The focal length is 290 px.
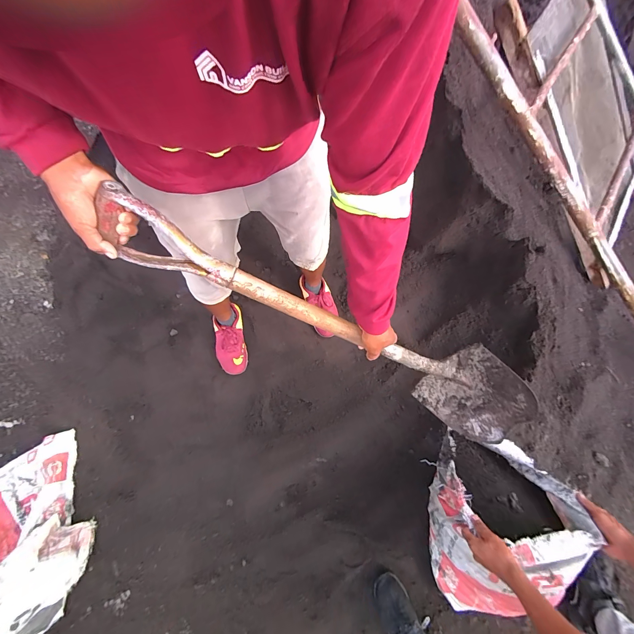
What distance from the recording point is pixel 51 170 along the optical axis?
15.19 inches

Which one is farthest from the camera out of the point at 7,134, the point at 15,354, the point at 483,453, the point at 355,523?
the point at 15,354

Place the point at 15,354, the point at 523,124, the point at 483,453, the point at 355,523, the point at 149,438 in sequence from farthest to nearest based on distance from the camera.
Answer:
the point at 15,354 → the point at 149,438 → the point at 355,523 → the point at 483,453 → the point at 523,124

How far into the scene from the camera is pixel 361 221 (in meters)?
0.403

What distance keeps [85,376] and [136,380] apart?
0.193 meters

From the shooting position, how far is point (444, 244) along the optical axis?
111.0cm

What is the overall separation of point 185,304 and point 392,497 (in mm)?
1112

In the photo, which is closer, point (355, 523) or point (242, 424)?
point (355, 523)

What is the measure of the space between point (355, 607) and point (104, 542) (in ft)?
2.805

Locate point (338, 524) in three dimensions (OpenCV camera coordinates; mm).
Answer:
(73, 703, 992)

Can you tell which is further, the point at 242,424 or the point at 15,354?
the point at 15,354

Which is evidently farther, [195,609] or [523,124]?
[195,609]

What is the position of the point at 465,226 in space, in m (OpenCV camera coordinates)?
(0.515, -0.311, 1.016)

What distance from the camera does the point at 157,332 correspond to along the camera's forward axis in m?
1.224

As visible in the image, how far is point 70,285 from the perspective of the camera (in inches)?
51.68

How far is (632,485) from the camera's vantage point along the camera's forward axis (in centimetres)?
109.9

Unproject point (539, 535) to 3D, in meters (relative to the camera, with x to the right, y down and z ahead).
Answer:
(0.520, 0.512, 0.687)

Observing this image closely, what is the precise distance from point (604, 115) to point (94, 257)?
223.4 centimetres

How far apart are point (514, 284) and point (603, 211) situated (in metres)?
0.317

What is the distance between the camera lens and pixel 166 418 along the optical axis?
112.9 cm

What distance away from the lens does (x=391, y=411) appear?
3.741 ft

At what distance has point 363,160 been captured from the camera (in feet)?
0.992

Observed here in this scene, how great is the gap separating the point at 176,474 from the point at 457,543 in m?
0.927
